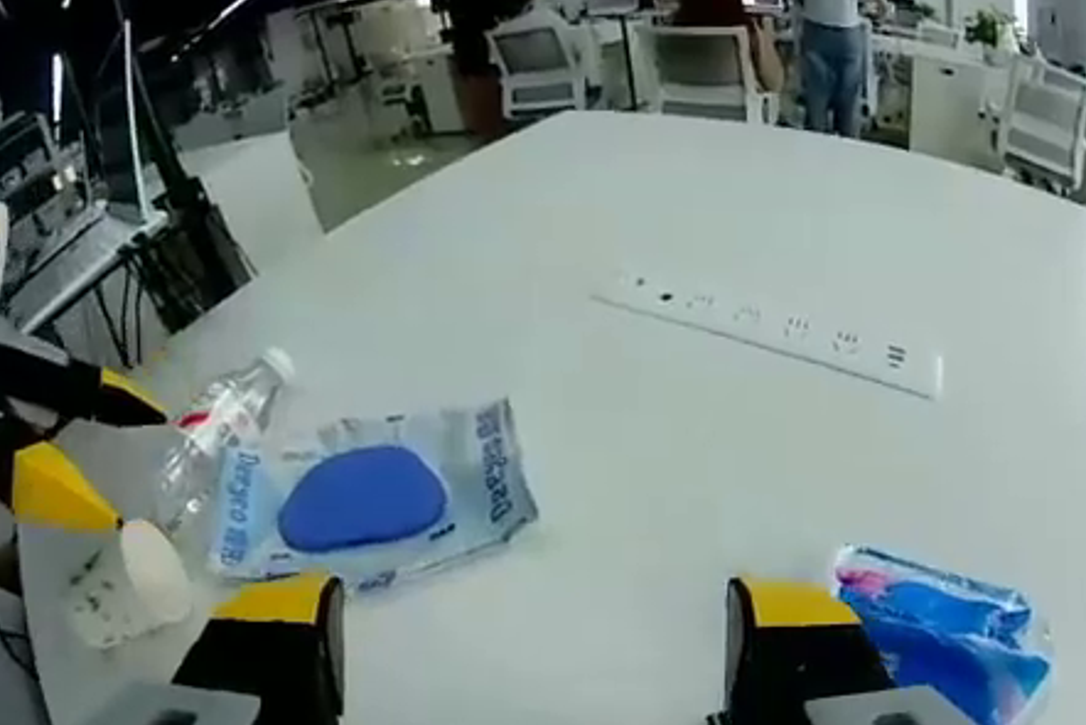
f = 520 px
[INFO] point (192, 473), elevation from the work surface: 0.028 meters.
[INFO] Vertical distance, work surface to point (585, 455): 0.000 meters.
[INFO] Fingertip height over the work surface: 0.123 meters.
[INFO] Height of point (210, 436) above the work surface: 0.040 meters.
